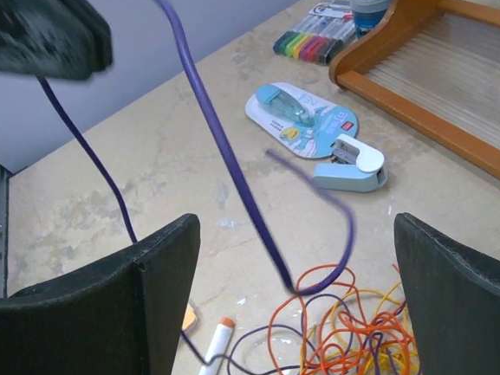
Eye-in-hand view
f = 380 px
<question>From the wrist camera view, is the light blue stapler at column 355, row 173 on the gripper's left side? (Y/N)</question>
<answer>N</answer>
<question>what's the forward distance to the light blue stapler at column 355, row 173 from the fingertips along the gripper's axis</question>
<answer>~13.7 centimetres</answer>
